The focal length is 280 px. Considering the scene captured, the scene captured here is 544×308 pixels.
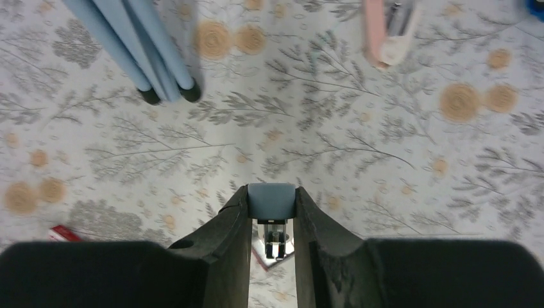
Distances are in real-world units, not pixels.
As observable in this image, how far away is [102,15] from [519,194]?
405mm

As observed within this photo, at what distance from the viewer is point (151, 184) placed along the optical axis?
0.308 m

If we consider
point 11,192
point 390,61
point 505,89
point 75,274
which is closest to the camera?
point 75,274

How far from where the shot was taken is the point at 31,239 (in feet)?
1.060

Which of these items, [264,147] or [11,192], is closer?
[264,147]

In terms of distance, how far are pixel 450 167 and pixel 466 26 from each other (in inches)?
5.57

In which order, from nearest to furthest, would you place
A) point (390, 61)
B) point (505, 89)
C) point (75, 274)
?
point (75, 274) < point (390, 61) < point (505, 89)

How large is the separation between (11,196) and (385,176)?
42.4 cm

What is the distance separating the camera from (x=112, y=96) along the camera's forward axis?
30.0 cm

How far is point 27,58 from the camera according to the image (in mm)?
301

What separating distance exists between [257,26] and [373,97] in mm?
139

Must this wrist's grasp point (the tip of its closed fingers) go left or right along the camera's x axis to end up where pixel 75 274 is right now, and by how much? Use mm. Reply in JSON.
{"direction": "left", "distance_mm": 22}

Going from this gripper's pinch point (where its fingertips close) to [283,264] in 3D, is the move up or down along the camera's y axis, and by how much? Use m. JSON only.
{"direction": "down", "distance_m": 0.102}

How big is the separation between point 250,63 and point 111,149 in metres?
0.180

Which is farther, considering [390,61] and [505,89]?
[505,89]

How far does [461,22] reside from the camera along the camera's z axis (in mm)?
272

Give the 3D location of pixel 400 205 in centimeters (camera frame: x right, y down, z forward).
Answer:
(13.4, 5.1, 29.4)

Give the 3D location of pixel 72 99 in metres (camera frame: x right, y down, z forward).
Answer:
(-0.223, -0.063, 0.303)

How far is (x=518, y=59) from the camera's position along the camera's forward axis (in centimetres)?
27.2

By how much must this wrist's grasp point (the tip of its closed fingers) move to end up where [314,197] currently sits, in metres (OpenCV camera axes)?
(0.043, 0.026, 0.150)

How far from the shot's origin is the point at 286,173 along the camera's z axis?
29.8 centimetres

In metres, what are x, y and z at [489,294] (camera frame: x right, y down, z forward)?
(0.023, 0.015, 0.029)

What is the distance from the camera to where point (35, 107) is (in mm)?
306

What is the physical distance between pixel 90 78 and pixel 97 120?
45 mm

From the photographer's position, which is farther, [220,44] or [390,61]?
[220,44]

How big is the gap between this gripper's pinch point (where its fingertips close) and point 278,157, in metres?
0.148

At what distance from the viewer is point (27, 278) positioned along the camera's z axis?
3.1cm
